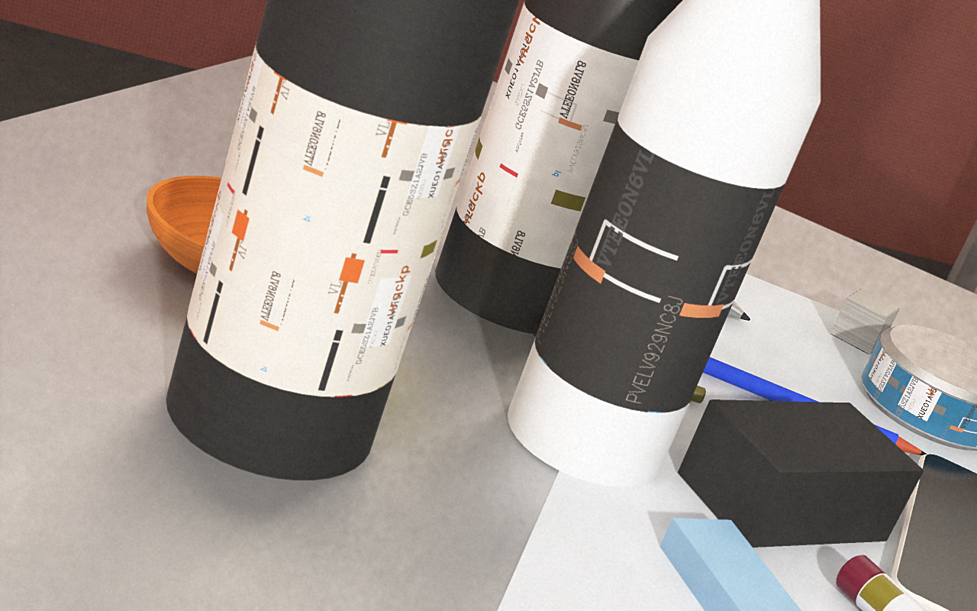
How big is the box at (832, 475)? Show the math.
Physical span ≈ 11.0 cm
Endpoints: (678, 472), (920, 477)
Apparent span = √((920 - 678)² + (477 - 472)²) = 242 px
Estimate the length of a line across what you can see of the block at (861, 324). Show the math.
Physical span ≈ 3.4 cm
Endpoints: (851, 345), (876, 296)
Apparent span = √((876 - 851)² + (345 - 296)²) = 55 px
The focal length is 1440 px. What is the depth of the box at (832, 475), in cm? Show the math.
Distance from the camera = focal length × physical span / apparent span = 1440 × 11.0 / 242 = 65.5 cm
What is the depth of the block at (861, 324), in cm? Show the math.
Distance from the camera = focal length × physical span / apparent span = 1440 × 3.4 / 55 = 89.0 cm
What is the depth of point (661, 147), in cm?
57.9
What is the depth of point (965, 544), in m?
0.680
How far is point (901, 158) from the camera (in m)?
4.057
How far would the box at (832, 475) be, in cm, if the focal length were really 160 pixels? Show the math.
Distance from the camera = focal length × physical span / apparent span = 160 × 11.0 / 242 = 7.3 cm
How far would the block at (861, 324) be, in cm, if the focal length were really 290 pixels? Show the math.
Distance from the camera = focal length × physical span / apparent span = 290 × 3.4 / 55 = 17.9 cm
